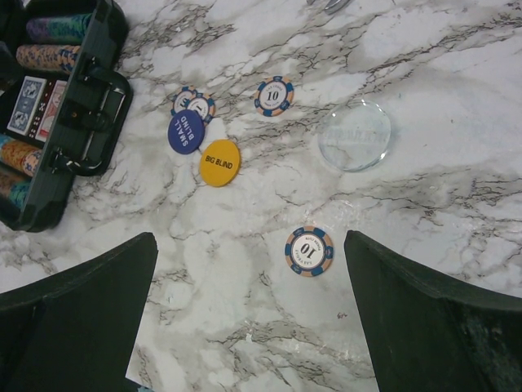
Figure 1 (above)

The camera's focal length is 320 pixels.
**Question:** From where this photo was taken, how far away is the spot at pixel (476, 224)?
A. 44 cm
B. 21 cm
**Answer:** B. 21 cm

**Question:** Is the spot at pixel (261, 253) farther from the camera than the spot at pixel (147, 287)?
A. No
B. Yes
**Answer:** B. Yes

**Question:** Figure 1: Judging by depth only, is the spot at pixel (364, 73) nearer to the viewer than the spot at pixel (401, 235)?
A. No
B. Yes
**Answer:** A. No

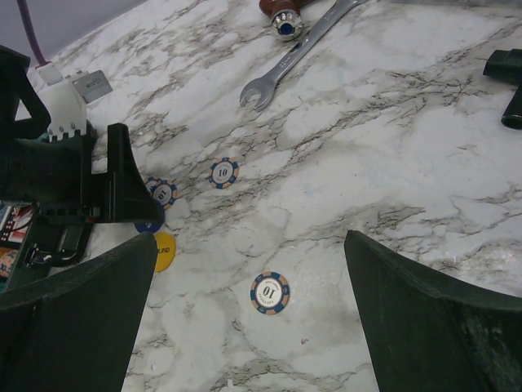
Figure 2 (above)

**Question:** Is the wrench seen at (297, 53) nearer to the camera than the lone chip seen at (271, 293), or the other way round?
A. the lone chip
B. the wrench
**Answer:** A. the lone chip

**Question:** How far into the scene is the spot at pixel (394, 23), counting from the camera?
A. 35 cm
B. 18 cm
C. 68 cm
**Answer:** A. 35 cm

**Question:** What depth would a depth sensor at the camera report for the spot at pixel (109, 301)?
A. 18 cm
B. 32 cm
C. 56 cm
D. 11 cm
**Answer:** D. 11 cm

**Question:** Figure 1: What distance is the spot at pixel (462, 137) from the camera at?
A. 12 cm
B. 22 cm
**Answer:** B. 22 cm

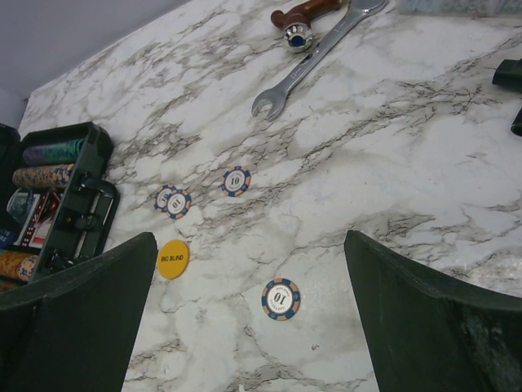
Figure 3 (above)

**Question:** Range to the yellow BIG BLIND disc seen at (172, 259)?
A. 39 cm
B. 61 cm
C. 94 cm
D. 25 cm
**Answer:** A. 39 cm

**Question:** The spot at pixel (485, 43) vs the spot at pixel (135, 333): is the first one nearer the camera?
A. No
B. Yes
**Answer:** A. No

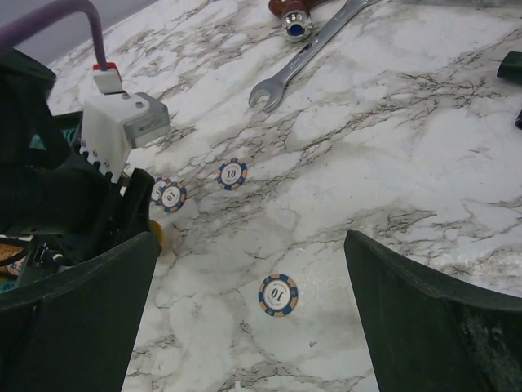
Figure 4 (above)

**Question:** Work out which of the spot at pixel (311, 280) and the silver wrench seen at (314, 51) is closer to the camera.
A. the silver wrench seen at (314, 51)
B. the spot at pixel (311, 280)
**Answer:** B. the spot at pixel (311, 280)

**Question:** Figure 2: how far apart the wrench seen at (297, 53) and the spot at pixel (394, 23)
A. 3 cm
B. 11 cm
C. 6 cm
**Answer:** B. 11 cm

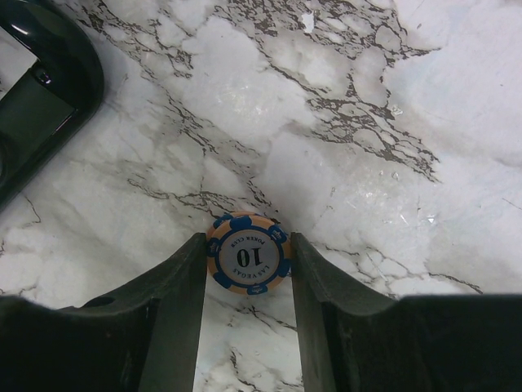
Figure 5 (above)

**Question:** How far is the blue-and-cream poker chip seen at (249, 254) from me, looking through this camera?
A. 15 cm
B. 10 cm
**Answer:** A. 15 cm

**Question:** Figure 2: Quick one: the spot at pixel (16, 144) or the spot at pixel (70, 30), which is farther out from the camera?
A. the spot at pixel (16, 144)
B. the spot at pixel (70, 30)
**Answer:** B. the spot at pixel (70, 30)

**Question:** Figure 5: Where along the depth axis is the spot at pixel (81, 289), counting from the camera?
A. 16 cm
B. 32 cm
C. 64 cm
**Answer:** A. 16 cm

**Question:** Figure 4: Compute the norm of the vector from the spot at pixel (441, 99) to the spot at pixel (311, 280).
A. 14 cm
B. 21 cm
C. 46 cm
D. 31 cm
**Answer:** B. 21 cm

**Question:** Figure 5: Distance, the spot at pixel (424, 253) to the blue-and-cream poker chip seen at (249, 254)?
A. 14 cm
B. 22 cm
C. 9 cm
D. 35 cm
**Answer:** C. 9 cm

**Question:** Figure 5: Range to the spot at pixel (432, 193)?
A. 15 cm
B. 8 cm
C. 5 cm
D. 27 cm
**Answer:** A. 15 cm

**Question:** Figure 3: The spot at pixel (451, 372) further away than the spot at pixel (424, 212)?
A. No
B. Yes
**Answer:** A. No

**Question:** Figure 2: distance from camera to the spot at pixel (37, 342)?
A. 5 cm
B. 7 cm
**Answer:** B. 7 cm

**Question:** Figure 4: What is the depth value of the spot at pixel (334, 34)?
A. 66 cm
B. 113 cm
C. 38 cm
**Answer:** C. 38 cm

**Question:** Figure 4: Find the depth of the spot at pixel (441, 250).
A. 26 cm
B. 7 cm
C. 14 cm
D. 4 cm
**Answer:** A. 26 cm

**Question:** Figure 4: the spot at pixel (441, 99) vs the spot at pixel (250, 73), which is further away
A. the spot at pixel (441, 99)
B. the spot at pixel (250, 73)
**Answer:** B. the spot at pixel (250, 73)

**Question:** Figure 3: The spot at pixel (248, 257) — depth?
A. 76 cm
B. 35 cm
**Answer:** B. 35 cm

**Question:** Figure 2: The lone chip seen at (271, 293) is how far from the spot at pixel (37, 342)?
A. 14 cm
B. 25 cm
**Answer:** B. 25 cm

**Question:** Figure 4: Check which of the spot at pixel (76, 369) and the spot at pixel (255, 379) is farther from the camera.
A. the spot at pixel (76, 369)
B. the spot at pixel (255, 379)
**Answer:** B. the spot at pixel (255, 379)

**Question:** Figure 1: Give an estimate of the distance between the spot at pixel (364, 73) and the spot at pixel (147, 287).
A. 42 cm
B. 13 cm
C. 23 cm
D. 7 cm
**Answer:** C. 23 cm

